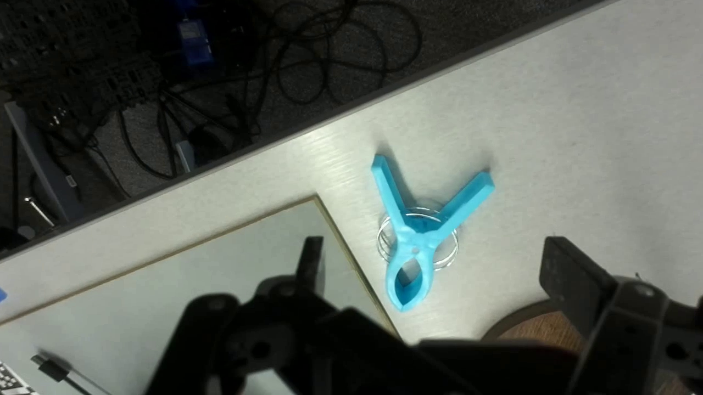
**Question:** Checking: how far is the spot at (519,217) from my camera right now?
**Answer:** 11.4 inches

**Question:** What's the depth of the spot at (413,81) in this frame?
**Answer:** 10.2 inches

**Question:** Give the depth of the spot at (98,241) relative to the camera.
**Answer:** 13.6 inches

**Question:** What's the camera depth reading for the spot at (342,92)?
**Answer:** 39.7 inches

